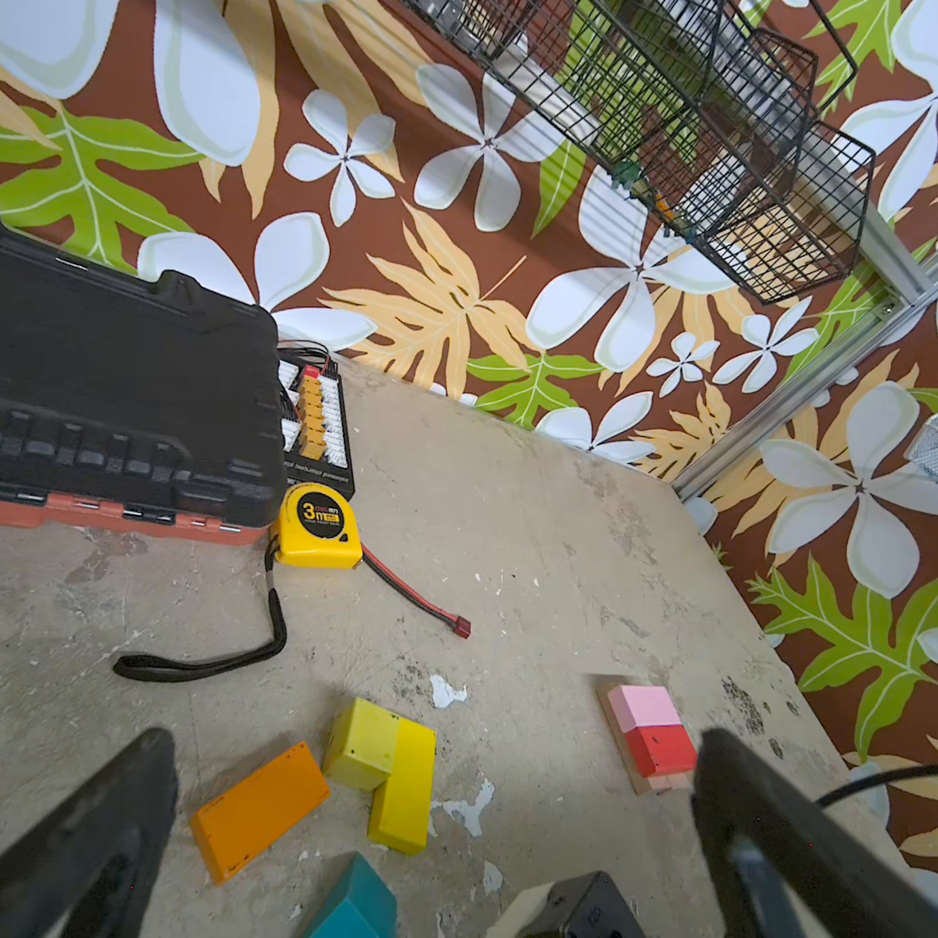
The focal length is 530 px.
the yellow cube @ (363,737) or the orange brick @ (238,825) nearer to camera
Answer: the orange brick
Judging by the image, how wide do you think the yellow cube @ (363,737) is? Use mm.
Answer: 35 mm
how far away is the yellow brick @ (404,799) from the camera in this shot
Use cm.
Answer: 28 cm
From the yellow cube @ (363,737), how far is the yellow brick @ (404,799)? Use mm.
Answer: 41 mm
